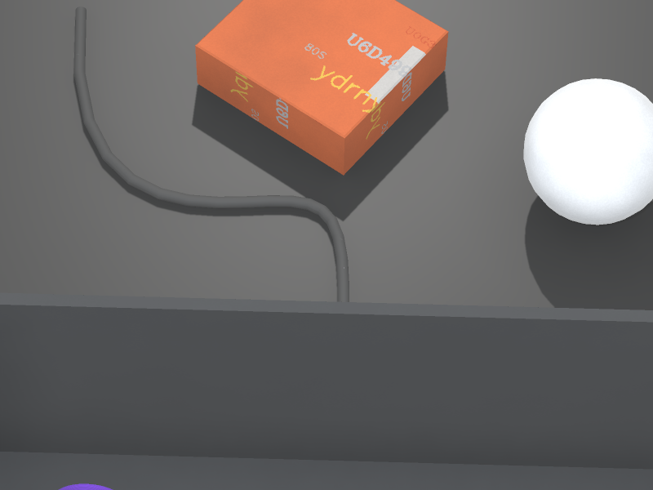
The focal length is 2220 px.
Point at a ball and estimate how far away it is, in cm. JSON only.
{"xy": [592, 151], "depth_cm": 98.4}
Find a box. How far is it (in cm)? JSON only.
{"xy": [322, 69], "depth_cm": 104.6}
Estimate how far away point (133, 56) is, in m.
1.09
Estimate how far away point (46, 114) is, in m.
1.07
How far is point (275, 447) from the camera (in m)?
0.95
